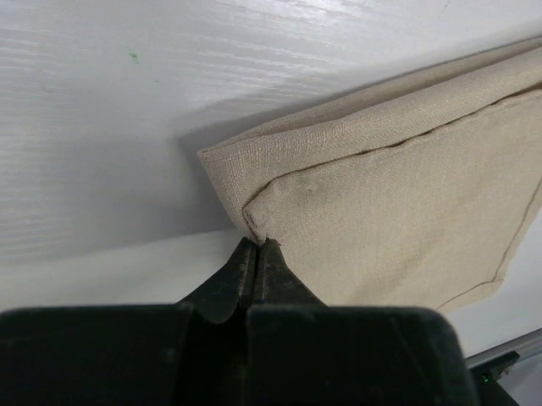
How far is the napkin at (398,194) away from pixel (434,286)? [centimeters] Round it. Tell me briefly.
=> Around 13 cm, point to point.
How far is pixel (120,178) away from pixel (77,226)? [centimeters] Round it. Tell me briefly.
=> Around 3 cm, point to point.
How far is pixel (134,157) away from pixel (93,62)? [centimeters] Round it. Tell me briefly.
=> Around 3 cm, point to point.
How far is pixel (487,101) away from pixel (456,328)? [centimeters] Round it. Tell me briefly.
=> Around 30 cm, point to point.
